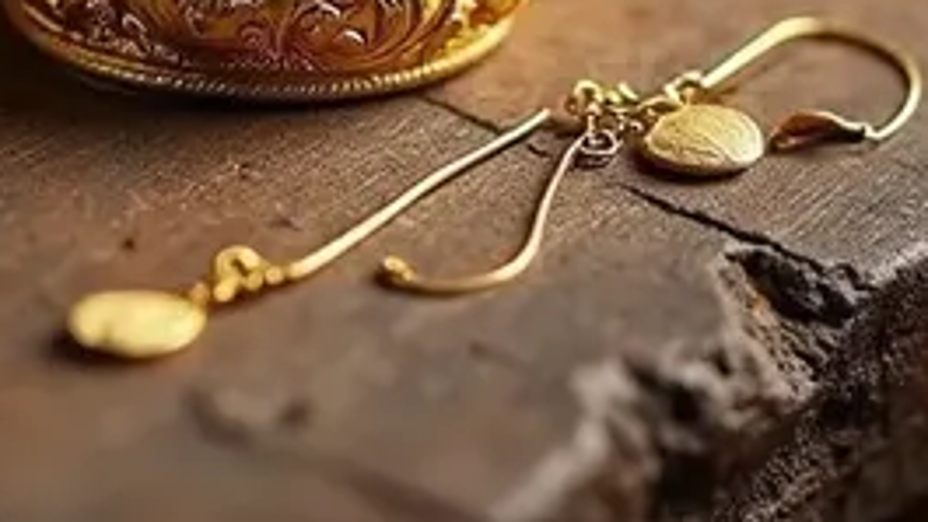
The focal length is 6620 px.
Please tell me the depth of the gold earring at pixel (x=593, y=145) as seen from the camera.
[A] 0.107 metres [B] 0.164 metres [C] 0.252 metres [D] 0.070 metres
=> [C] 0.252 metres
